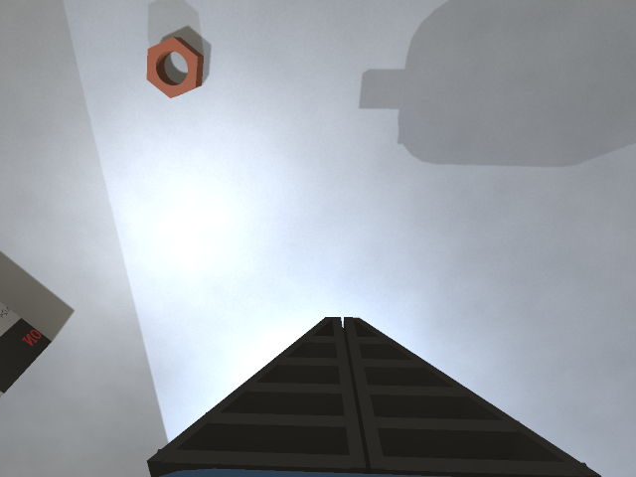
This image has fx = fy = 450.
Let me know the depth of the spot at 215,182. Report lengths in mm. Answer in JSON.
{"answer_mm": 196}
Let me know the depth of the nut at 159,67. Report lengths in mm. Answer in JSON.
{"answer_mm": 172}
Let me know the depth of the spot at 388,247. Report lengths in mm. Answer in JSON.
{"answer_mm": 208}
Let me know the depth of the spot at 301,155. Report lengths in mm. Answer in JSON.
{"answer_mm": 191}
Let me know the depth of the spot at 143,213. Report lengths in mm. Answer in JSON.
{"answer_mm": 202}
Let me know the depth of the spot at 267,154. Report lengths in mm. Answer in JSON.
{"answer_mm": 191}
